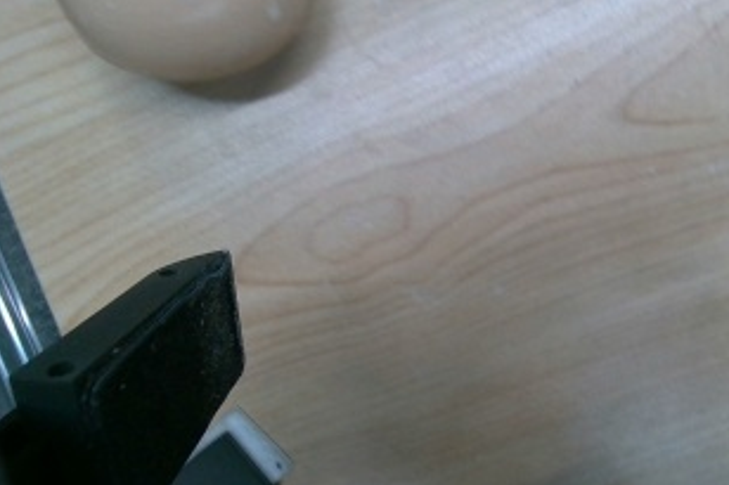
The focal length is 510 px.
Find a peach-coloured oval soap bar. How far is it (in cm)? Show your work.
Position in the image: (183, 29)
Edges: (79, 29), (297, 29)
Apparent size = 297 − 79 = 218 px
Physical size ≈ 4.2 cm
Distance = focal length × physical size ÷ apparent size = 510 × 4.2 ÷ 218 = 9.8 cm
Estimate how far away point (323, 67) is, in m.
0.119
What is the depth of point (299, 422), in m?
0.127
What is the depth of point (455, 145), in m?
0.119
